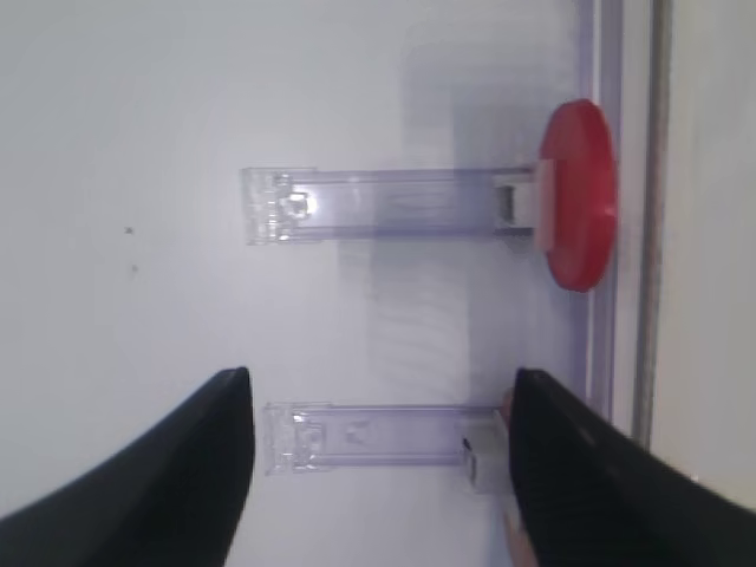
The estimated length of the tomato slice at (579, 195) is 3 inches.
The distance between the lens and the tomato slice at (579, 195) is 9 inches.
